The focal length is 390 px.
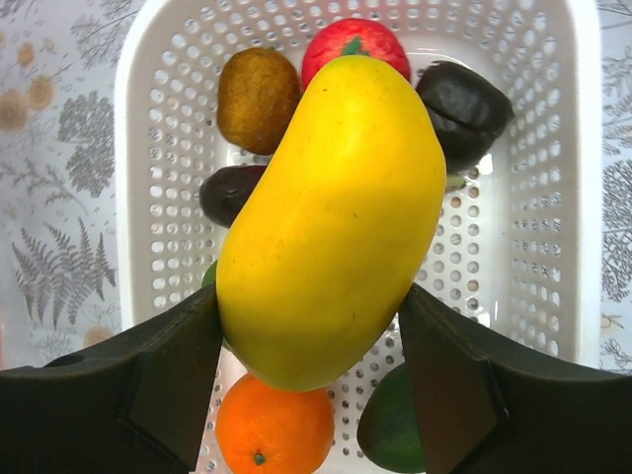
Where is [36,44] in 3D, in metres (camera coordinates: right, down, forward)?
(-0.254, -0.178, 0.347)

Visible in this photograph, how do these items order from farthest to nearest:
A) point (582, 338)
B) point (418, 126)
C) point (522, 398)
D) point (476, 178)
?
point (476, 178), point (582, 338), point (418, 126), point (522, 398)

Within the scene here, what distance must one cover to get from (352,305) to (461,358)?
0.124ft

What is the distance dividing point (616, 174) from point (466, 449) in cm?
21.9

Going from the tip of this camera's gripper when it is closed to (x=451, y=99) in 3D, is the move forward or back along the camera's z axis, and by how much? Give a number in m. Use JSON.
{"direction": "forward", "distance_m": 0.048}

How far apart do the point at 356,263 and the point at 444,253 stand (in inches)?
6.34

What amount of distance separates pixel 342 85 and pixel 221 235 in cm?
21.4

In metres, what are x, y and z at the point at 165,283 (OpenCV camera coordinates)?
(-0.097, 0.027, 0.249)

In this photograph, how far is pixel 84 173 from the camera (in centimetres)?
34.0

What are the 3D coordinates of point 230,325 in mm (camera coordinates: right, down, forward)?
(-28, 27, 126)

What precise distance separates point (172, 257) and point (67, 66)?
8.80 inches

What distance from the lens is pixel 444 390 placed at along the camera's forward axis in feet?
0.32

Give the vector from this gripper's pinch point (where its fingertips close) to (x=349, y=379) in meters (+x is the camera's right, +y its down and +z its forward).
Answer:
(0.025, 0.080, 0.127)

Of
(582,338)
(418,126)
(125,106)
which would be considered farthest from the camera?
(125,106)

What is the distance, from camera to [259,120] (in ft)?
0.78

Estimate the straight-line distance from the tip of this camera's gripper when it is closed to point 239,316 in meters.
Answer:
0.04

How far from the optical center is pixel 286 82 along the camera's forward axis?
0.24 m

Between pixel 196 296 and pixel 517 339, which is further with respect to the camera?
pixel 517 339

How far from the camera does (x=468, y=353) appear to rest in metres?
0.08

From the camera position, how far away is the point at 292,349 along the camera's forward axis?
121 mm

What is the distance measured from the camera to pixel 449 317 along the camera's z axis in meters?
0.10

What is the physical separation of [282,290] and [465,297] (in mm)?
176

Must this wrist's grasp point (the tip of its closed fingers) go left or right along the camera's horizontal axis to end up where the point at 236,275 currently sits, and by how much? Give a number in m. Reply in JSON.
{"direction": "left", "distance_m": 0.022}

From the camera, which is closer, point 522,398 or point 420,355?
point 522,398

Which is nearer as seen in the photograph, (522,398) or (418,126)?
(522,398)

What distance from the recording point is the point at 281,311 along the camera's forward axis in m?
0.11

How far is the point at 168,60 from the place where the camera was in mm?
233
